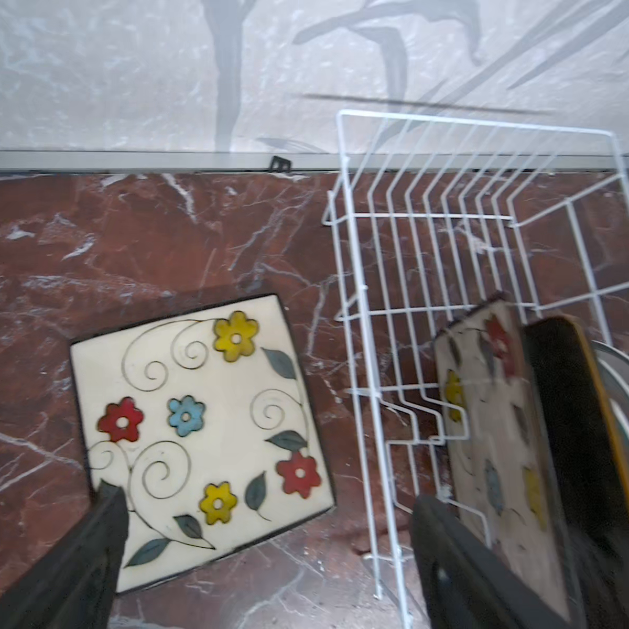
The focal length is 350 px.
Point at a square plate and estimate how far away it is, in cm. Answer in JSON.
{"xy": [195, 409], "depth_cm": 34.4}
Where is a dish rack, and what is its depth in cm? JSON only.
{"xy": [436, 213], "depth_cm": 46.8}
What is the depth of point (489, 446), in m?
0.274
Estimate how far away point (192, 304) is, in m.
0.378
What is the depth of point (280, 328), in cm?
37.3
